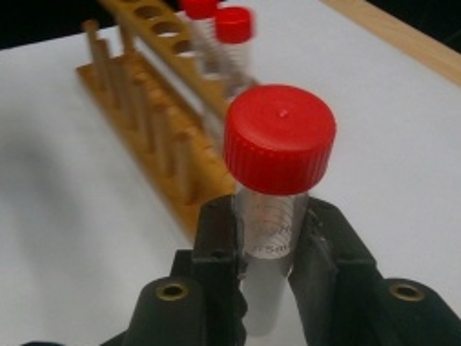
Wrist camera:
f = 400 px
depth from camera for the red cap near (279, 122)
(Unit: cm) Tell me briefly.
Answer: Estimated at 5.9 cm.
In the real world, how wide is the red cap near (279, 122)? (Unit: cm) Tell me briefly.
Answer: Roughly 1.6 cm.
